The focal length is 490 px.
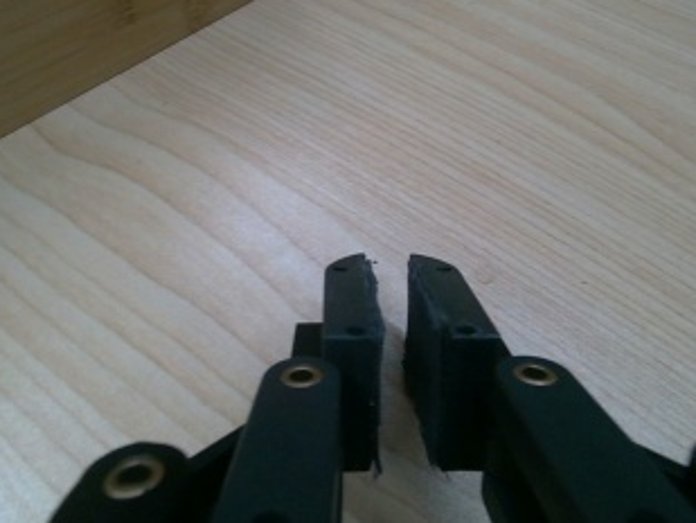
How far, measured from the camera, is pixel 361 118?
152 millimetres

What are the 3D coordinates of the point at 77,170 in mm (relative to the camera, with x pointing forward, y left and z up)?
(137, 76, 26)

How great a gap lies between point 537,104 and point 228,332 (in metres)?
0.119

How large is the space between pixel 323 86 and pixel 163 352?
98 mm

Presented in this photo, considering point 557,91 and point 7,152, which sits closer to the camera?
point 7,152

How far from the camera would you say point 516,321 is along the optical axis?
115 millimetres

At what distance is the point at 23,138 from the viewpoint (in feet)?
0.466

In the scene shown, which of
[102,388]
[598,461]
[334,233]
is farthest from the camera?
[334,233]

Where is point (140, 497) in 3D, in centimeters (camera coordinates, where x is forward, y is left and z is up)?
(5.3, 2.3, -2.6)

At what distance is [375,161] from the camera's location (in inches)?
5.59

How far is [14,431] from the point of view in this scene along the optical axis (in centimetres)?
9.8

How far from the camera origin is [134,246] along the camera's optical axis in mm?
124

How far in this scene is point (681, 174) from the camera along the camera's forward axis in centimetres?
14.2

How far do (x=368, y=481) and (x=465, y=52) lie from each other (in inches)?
5.62

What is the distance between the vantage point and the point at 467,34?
0.580 ft

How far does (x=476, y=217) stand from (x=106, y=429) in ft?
0.330

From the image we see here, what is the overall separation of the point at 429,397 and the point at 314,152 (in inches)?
3.46

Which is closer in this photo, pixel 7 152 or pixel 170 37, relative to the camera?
pixel 7 152

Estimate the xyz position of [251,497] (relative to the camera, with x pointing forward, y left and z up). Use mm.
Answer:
(49, 10, -24)

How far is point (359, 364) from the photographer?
0.070 m

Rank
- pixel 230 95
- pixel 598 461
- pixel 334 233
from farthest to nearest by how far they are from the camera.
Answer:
pixel 230 95 > pixel 334 233 > pixel 598 461

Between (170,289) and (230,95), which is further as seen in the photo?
(230,95)

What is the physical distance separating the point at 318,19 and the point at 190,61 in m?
0.050
